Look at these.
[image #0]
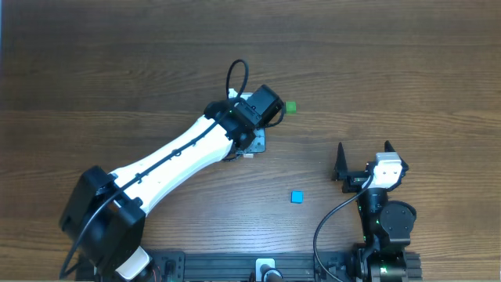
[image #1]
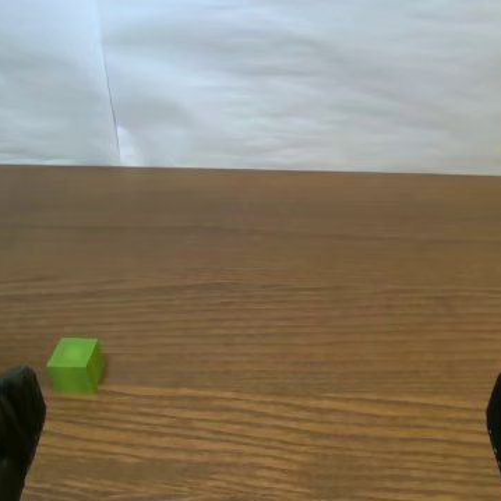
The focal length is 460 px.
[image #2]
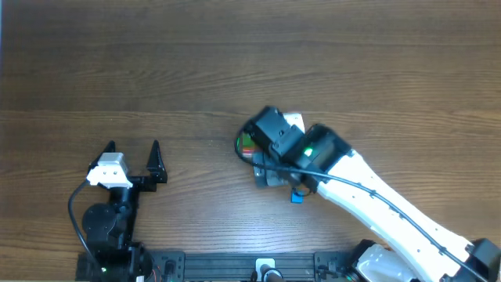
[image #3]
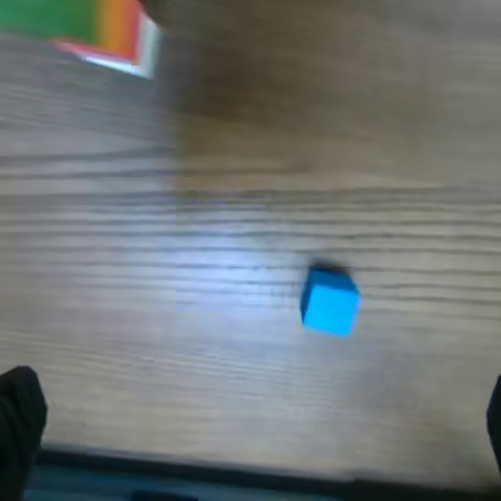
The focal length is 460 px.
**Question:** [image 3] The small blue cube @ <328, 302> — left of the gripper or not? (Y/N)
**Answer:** N

